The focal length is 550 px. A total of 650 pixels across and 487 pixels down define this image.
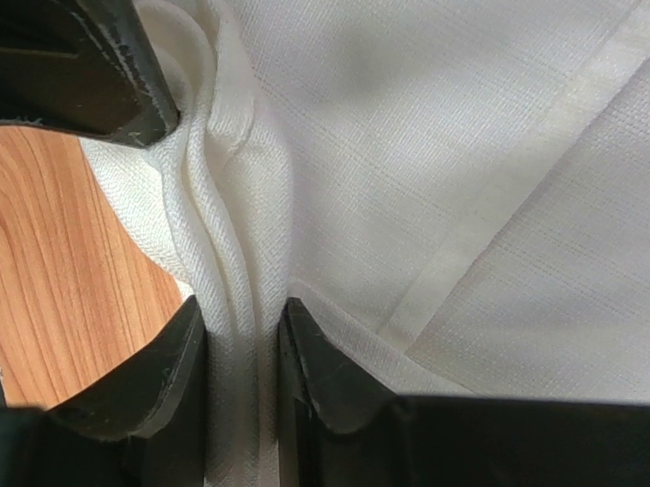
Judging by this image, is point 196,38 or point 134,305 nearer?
point 196,38

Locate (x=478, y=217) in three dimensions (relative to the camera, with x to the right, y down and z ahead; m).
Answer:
(0.037, -0.006, 0.145)

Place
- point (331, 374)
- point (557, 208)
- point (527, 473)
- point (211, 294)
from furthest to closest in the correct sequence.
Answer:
point (557, 208) → point (211, 294) → point (331, 374) → point (527, 473)

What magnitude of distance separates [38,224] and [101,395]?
4.06 inches

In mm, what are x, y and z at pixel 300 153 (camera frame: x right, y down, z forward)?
(-7, -23, 143)

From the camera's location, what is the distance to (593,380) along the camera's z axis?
15.1 centimetres

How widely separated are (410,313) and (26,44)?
0.110 meters

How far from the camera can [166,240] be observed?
128mm

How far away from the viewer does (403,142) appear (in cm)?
14.2

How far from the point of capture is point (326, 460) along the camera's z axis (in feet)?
0.210

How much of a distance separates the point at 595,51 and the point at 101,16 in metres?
0.112

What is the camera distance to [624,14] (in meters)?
0.134

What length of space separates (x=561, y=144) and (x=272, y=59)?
0.072 meters

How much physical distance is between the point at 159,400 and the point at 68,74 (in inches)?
2.18

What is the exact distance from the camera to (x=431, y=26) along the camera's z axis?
13.6cm

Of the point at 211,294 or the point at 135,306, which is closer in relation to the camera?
the point at 211,294

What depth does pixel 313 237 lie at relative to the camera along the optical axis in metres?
0.147

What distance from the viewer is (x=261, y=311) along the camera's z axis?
0.419 feet

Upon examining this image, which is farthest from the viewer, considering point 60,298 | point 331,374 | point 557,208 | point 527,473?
point 60,298

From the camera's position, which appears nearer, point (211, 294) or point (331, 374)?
point (331, 374)

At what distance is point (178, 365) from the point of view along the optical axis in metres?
0.095

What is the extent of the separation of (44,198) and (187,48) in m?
0.068

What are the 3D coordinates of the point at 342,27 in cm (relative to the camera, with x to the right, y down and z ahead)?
(0.4, -5.3, 13.7)
